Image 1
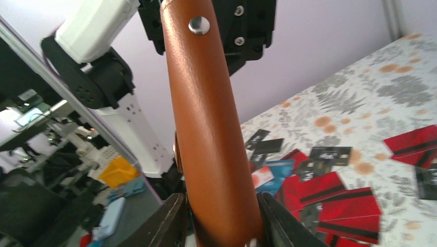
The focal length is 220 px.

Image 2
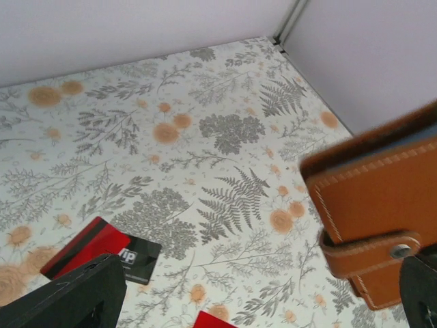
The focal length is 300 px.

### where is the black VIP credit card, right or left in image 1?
right

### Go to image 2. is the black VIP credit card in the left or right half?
left

